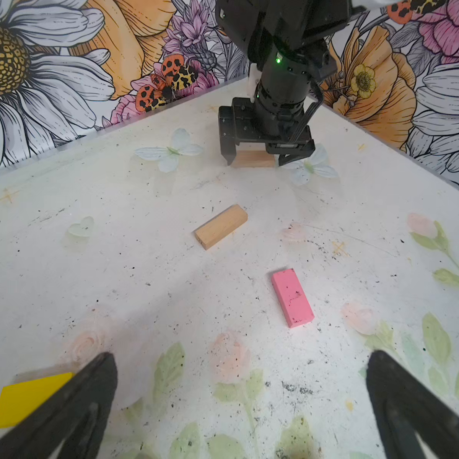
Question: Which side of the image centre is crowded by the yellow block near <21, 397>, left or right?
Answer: Left.

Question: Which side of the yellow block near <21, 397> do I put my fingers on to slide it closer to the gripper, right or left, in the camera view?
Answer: Left.

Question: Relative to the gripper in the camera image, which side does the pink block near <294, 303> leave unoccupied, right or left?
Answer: Left.

